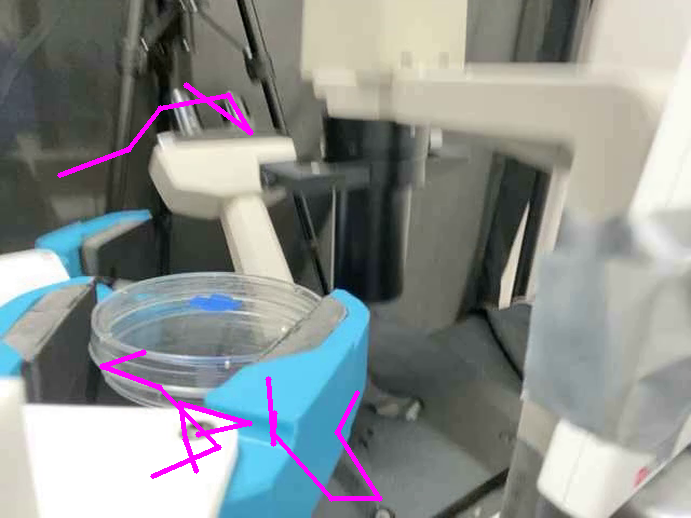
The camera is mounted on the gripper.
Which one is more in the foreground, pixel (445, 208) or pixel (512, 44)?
Pixel (512, 44).
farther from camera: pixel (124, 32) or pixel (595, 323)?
Pixel (124, 32).
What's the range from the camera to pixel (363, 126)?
24.7 cm.
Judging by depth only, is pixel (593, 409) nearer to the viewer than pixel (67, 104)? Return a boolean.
True
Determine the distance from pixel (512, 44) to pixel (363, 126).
71.7 cm.
